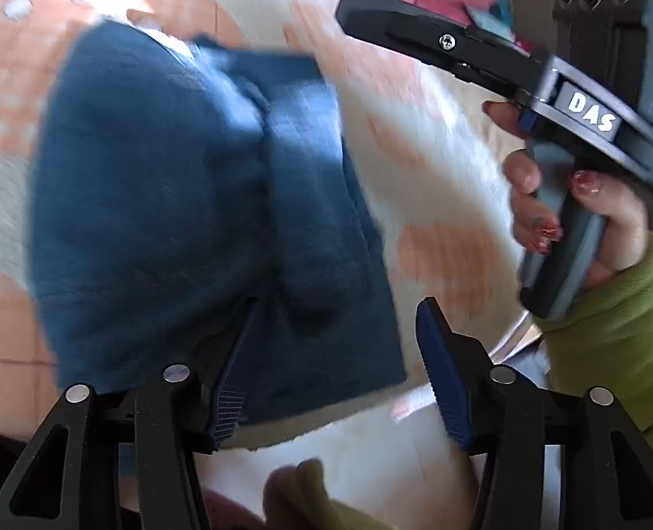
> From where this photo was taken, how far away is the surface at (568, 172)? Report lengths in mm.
About 144 mm.
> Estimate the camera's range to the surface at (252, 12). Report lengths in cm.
About 27.7 cm.
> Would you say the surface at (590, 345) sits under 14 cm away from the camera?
No.
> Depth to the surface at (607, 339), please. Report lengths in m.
About 0.180 m.
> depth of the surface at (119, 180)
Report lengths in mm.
About 97 mm.
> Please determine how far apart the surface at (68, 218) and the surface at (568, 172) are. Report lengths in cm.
About 21.5 cm.
